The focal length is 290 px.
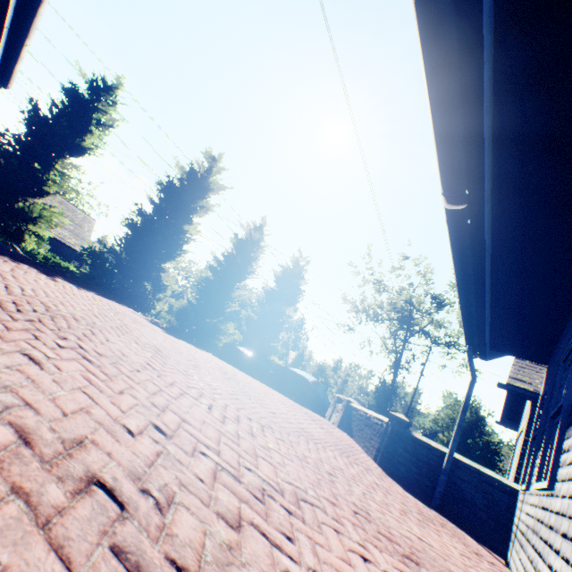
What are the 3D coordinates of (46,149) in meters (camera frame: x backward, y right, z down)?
(-11.52, -9.63, -5.49)

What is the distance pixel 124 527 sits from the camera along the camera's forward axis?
113 cm

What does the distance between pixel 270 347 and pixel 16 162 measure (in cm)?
1683

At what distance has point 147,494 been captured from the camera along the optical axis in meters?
1.39

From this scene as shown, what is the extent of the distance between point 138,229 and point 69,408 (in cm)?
1517

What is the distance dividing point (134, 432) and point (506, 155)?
3918mm

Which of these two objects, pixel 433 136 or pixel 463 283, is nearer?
pixel 433 136

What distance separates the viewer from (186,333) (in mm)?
17609

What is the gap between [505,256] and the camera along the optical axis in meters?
3.87

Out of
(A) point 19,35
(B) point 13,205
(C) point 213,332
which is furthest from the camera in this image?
(C) point 213,332

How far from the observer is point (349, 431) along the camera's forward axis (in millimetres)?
7801

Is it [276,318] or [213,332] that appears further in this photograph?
[276,318]

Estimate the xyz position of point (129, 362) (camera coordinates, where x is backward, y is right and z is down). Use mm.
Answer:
(-3496, -1917, 934)

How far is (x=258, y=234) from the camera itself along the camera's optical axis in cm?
2095

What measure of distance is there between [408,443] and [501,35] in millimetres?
6733

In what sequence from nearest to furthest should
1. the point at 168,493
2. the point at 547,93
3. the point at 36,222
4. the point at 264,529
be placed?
the point at 168,493, the point at 264,529, the point at 547,93, the point at 36,222

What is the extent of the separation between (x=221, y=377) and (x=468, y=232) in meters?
4.97

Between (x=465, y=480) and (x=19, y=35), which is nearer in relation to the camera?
(x=19, y=35)

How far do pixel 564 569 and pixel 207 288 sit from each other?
61.7 ft

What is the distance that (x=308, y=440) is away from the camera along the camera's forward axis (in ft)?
16.0

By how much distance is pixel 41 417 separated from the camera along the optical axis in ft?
4.98

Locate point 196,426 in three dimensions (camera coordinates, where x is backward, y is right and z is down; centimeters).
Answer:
(-262, -82, 129)

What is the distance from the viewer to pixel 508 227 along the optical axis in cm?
344
